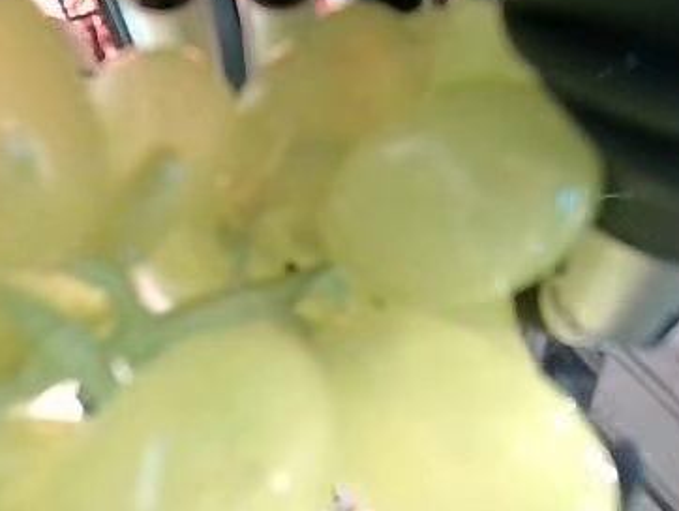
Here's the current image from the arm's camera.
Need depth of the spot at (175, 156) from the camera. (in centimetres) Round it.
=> roughly 8cm
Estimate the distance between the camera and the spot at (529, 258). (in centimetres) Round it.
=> roughly 7cm
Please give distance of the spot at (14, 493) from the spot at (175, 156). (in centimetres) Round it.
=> roughly 5cm
